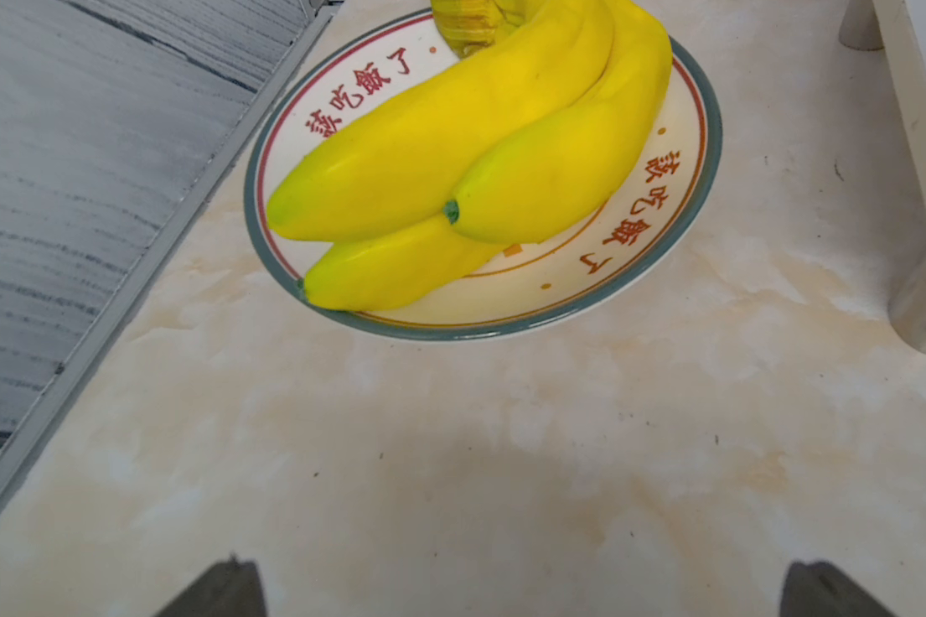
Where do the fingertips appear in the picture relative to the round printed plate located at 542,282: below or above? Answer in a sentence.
The fingertips appear below the round printed plate located at 542,282 in the picture.

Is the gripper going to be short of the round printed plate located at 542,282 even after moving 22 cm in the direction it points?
No.

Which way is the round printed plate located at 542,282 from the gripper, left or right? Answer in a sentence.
Relative to the end effector, the round printed plate located at 542,282 falls on the right.

